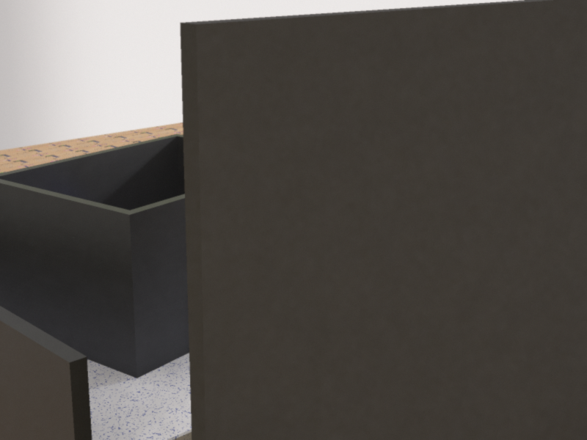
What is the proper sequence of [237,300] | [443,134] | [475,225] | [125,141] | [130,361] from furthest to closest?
[125,141]
[130,361]
[475,225]
[443,134]
[237,300]

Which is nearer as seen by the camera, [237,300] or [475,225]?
[237,300]

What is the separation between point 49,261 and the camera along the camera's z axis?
1252 mm

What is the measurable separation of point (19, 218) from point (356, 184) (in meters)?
0.60

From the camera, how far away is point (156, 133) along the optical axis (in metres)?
6.59

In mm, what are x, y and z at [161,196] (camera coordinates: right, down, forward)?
(-226, -40, 1590)

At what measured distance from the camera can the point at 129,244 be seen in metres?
1.15

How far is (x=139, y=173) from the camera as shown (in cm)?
153.8

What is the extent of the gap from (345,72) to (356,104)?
0.03m

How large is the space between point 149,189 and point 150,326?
0.41m

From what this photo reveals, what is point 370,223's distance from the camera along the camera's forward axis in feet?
2.91

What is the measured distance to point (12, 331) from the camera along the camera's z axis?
3.298ft

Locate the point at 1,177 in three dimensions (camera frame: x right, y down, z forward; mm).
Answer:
(-415, -60, 1317)

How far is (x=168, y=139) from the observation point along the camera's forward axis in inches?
62.15

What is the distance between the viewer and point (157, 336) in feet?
3.98

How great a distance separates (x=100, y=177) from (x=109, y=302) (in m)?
0.33

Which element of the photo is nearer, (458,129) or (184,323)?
(458,129)

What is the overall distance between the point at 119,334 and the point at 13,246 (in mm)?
220

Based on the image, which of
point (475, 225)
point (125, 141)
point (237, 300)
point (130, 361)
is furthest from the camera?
point (125, 141)

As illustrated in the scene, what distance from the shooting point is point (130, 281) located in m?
1.16

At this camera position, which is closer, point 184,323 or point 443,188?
point 443,188

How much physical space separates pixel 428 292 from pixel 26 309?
2.031 ft

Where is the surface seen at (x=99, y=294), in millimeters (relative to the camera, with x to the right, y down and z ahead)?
(-252, 97, 1204)
